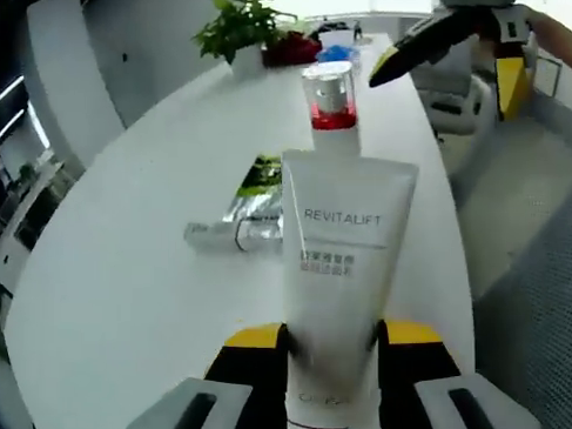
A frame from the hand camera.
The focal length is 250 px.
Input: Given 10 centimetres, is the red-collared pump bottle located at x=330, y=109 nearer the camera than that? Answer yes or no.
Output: No.
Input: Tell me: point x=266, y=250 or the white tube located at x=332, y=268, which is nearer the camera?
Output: The white tube located at x=332, y=268.
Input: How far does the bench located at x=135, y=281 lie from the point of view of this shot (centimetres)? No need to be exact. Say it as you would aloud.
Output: Thirty centimetres.
